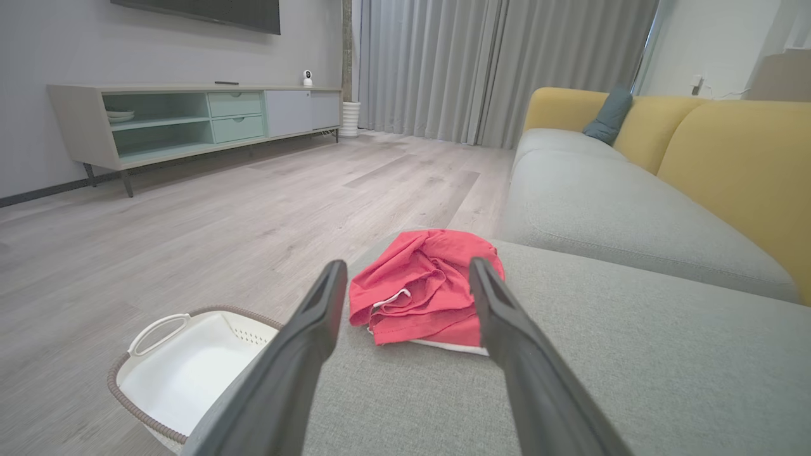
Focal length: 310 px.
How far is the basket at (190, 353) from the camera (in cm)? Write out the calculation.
True size ≈ 24.8 cm
Edges: (138, 418), (229, 306)
Apparent size = √((229 - 138)² + (418 - 306)²) = 144 px
Depth = focal length × true size / apparent size = 310 × 24.8 / 144 = 53.4 cm
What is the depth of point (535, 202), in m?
0.816
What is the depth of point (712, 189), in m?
0.969
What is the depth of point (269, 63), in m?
2.523
